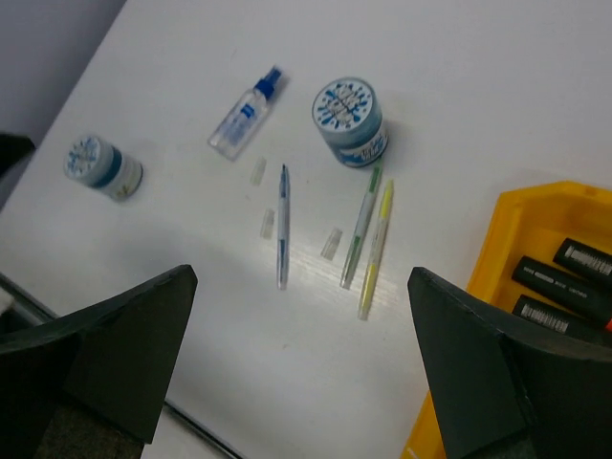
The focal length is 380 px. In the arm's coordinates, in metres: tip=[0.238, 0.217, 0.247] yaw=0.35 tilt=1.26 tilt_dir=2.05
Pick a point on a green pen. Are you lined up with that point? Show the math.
Green pen: pixel (368, 203)
Spot straight below the gripper: (399, 328)
Offset right in the image: about -0.021 m
Offset up in the image: about 0.126 m
Image right, in the arm's axes = (cos(yaw), sin(yaw)) = (cos(0.35), sin(0.35)) = (0.939, 0.343)
Image up, in the arm's axes = (-sin(yaw), cos(yaw)) = (-0.343, 0.939)
Move = offset right * image right + offset up * image up = -0.021 * (0.939, 0.343) + 0.126 * (-0.343, 0.939) = (-0.063, 0.111) m
Target = tip + move = (0.238, 0.217) + (-0.063, 0.111) = (0.175, 0.328) m
Distance to move = sqrt((-0.063)^2 + 0.111^2) = 0.128 m
Lined up (within 0.02 m)? 0.128 >= 0.02, so no
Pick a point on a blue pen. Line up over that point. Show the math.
Blue pen: pixel (283, 188)
Spot straight below the gripper: (399, 328)
Offset right in the image: about -0.119 m
Offset up in the image: about 0.159 m
Image right, in the arm's axes = (cos(yaw), sin(yaw)) = (cos(0.35), sin(0.35)) = (0.939, 0.343)
Image up, in the arm's axes = (-sin(yaw), cos(yaw)) = (-0.343, 0.939)
Move = offset right * image right + offset up * image up = -0.119 * (0.939, 0.343) + 0.159 * (-0.343, 0.939) = (-0.166, 0.108) m
Target = tip + move = (0.238, 0.217) + (-0.166, 0.108) = (0.072, 0.325) m
Distance to move = sqrt((-0.166)^2 + 0.108^2) = 0.198 m
Lined up before the move (within 0.02 m)? 0.198 >= 0.02, so no
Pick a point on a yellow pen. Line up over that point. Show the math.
Yellow pen: pixel (368, 287)
Spot straight below the gripper: (399, 328)
Offset right in the image: about -0.026 m
Offset up in the image: about 0.039 m
Image right, in the arm's axes = (cos(yaw), sin(yaw)) = (cos(0.35), sin(0.35)) = (0.939, 0.343)
Image up, in the arm's axes = (-sin(yaw), cos(yaw)) = (-0.343, 0.939)
Move = offset right * image right + offset up * image up = -0.026 * (0.939, 0.343) + 0.039 * (-0.343, 0.939) = (-0.038, 0.028) m
Target = tip + move = (0.238, 0.217) + (-0.038, 0.028) = (0.200, 0.245) m
Distance to move = sqrt((-0.038)^2 + 0.028^2) = 0.047 m
Lined up before the move (within 0.02 m)? 0.047 >= 0.02, so no
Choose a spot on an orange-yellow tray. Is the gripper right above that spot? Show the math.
Orange-yellow tray: pixel (532, 220)
Spot straight below the gripper: (399, 328)
Offset right in the image: about 0.122 m
Offset up in the image: about 0.084 m
Image right, in the arm's axes = (cos(yaw), sin(yaw)) = (cos(0.35), sin(0.35)) = (0.939, 0.343)
Image up, in the arm's axes = (-sin(yaw), cos(yaw)) = (-0.343, 0.939)
Move = offset right * image right + offset up * image up = 0.122 * (0.939, 0.343) + 0.084 * (-0.343, 0.939) = (0.086, 0.121) m
Target = tip + move = (0.238, 0.217) + (0.086, 0.121) = (0.324, 0.338) m
Distance to move = sqrt(0.086^2 + 0.121^2) = 0.148 m
Lined up (within 0.02 m)? 0.148 >= 0.02, so no
